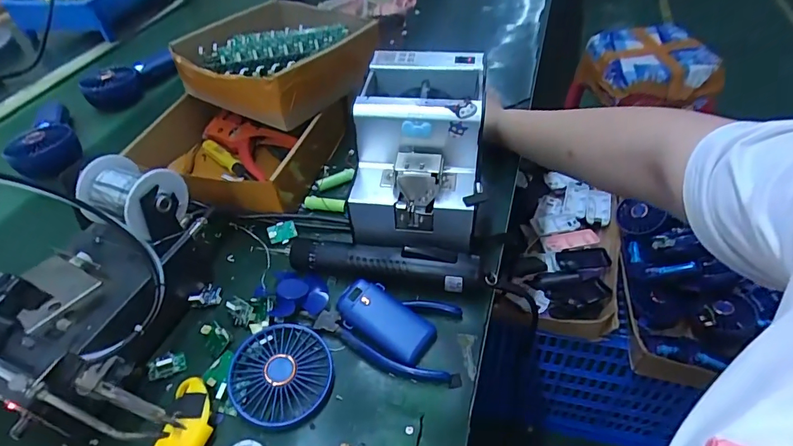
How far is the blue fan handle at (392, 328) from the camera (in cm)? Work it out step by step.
Edges: (343, 293), (426, 352)
True size ~ 9.5 cm
Size in the image = sqrt((426 - 343)**2 + (352 - 293)**2) = 102 px
Focal length ~ 440 px
Distance = focal length * true size / size in the image = 440 * 9.5 / 102 = 41.0 cm
